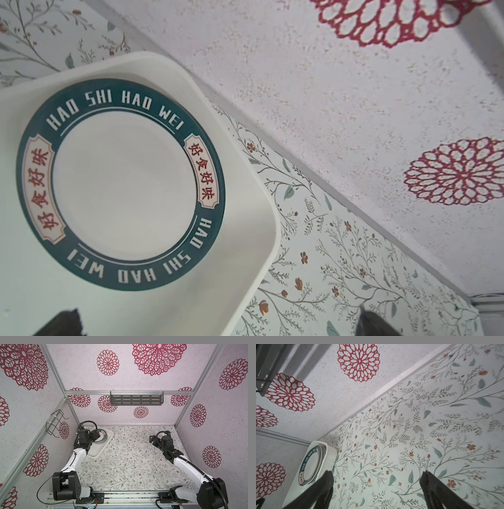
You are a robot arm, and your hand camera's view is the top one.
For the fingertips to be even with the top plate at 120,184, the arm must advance 6.6 inches.
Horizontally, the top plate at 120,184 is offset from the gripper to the left.
